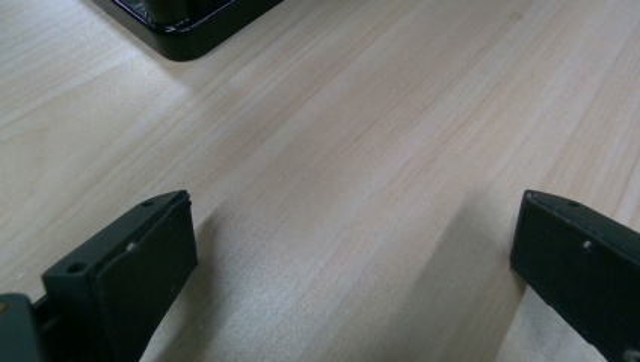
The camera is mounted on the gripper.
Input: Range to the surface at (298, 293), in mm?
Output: Somewhere near 96 mm.
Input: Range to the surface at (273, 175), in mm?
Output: Somewhere near 112 mm.
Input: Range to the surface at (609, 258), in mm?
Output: Somewhere near 62 mm.
